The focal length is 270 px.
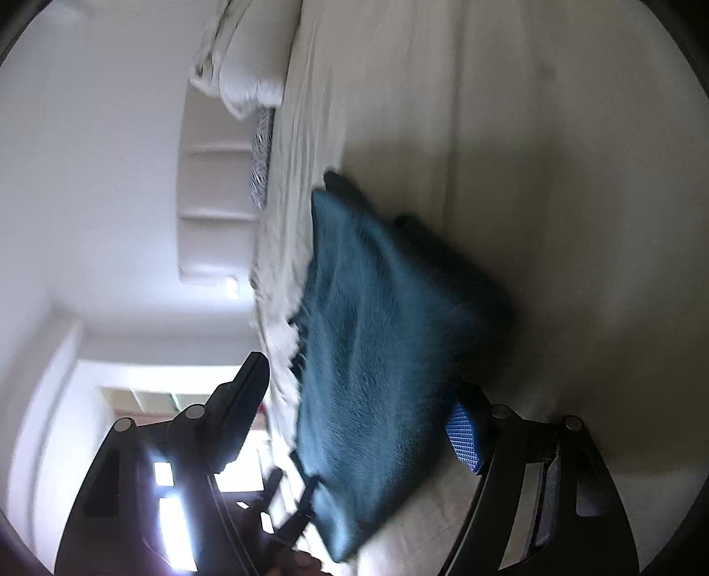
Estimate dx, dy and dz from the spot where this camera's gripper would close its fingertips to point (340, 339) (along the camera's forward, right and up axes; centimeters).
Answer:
(8.9, -0.8, -0.6)

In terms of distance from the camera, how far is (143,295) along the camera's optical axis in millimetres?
1849

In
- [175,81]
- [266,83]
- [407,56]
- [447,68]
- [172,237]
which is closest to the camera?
[447,68]

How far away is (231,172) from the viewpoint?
1.539 metres

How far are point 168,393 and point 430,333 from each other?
281.7cm

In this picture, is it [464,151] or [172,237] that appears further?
[172,237]

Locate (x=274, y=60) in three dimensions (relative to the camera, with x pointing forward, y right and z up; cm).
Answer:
(71.4, -27.0, 81.1)

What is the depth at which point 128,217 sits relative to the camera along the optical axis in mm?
1527

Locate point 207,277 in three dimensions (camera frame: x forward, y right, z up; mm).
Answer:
(1883, -1075, 64)

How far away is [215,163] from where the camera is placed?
148.3 cm

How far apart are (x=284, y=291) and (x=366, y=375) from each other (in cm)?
44.5

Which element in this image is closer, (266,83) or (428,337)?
(428,337)

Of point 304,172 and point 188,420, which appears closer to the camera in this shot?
point 188,420

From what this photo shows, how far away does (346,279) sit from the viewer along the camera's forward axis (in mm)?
211

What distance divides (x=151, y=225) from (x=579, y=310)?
223.9cm

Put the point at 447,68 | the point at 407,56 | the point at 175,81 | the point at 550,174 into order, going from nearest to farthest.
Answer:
1. the point at 550,174
2. the point at 447,68
3. the point at 407,56
4. the point at 175,81

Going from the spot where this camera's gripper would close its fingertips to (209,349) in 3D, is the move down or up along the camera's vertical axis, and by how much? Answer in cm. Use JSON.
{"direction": "down", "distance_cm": 50.8}

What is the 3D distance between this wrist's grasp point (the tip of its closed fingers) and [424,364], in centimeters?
3.5

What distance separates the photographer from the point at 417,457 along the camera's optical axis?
0.126 metres

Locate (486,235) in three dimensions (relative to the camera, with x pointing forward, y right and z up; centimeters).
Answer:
(9.8, 5.4, 2.0)

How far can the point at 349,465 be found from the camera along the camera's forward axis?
21.1 centimetres

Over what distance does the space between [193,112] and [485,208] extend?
75.08 inches

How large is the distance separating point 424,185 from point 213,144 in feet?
5.841

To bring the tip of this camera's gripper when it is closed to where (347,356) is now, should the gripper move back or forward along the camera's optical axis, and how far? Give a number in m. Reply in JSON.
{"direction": "forward", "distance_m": 0.083}

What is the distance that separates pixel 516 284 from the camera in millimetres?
85

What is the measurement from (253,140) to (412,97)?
167.6 cm

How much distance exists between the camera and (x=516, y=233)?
8.3cm
